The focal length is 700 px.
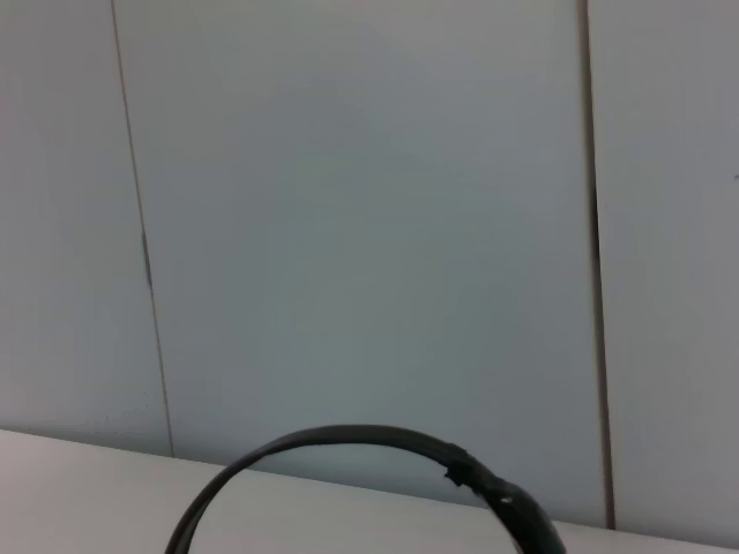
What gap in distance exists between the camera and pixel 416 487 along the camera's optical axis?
1.721 ft

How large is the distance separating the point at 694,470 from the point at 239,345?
359 millimetres

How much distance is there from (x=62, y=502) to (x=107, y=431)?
0.144 metres

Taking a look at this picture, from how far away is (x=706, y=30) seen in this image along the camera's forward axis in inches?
14.71

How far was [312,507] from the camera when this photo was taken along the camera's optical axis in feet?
1.670

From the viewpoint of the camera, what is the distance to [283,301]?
1.851 ft

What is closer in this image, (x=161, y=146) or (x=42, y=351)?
(x=161, y=146)

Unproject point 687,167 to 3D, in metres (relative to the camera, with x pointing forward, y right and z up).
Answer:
(0.391, 0.172, 0.061)

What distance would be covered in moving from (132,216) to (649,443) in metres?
0.461

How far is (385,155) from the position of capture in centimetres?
49.2

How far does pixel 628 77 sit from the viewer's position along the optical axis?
397mm

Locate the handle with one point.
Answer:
[349,434]

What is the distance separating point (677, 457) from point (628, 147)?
0.188 metres

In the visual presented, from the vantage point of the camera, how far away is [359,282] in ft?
1.718

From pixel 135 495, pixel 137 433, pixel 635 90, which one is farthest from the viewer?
pixel 137 433

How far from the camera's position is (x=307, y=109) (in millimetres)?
518

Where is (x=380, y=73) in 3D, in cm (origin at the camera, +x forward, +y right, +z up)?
(48.2, 0.2, 14.1)

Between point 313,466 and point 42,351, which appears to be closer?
point 313,466
